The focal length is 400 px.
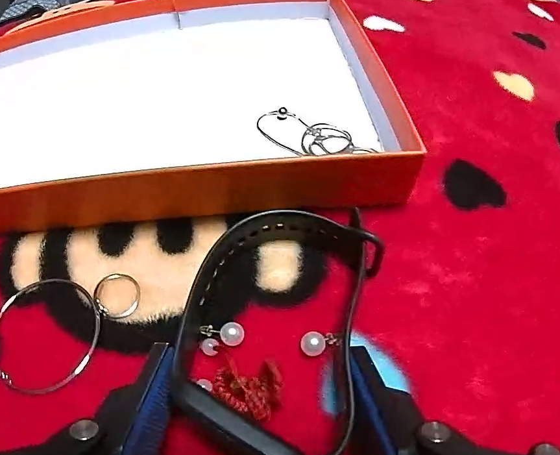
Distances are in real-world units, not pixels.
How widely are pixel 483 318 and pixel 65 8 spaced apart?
0.495 metres

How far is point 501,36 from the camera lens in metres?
0.271

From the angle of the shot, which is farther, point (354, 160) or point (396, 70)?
point (396, 70)

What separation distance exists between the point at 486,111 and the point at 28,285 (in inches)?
9.72

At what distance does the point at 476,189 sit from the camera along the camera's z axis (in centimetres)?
16.7

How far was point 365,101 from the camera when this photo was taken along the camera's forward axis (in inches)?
7.96

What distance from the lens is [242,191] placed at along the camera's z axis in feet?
0.482

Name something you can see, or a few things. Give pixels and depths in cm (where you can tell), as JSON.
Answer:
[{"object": "orange tray", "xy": [138, 195], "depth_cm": 14.3}, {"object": "red charm", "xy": [250, 383], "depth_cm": 11.5}, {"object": "black band", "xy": [254, 433]}]

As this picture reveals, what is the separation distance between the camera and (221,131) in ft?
0.622

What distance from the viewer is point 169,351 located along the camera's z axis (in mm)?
111

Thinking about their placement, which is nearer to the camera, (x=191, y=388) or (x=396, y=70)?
(x=191, y=388)

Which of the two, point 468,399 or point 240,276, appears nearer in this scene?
point 468,399

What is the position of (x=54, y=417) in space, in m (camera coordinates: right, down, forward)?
(-0.074, 0.062, 0.105)

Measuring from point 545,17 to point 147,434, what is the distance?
48.4cm

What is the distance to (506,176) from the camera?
171 millimetres

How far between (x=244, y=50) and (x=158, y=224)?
14.3 centimetres

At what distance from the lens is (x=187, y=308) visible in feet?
0.393

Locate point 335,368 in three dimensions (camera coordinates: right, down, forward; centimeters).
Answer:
(1.8, 4.5, 12.1)
